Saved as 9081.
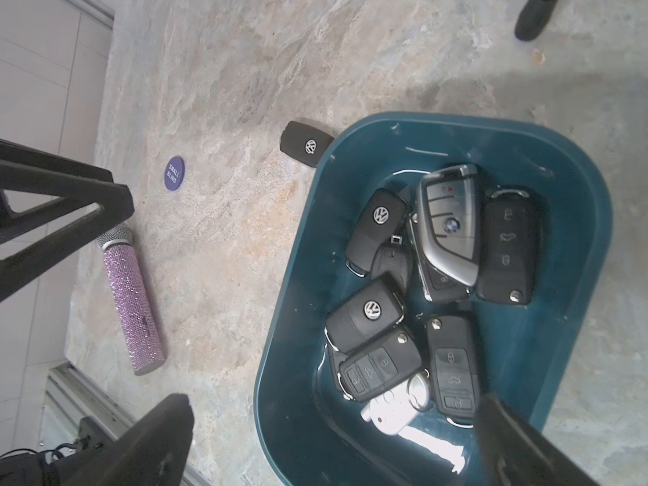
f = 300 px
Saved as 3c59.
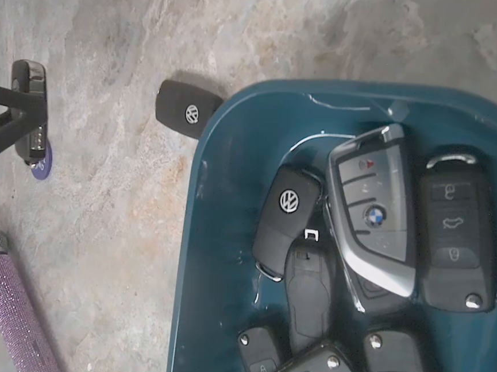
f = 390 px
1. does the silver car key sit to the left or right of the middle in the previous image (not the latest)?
right
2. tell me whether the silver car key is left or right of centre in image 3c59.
right
